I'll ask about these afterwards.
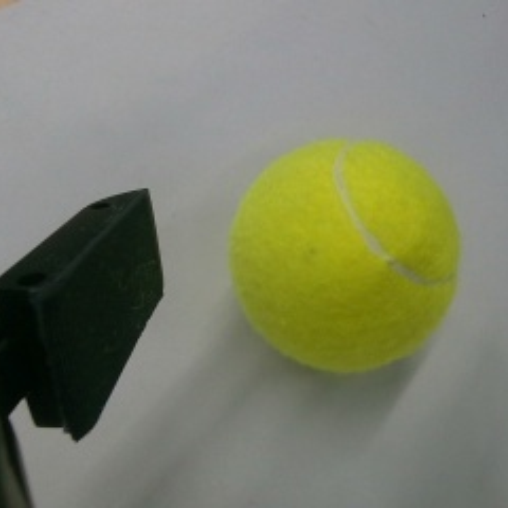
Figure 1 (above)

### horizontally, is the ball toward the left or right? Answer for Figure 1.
Right

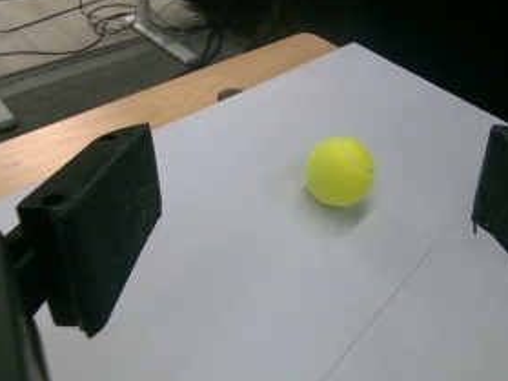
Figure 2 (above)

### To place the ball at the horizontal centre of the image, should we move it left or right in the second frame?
Left

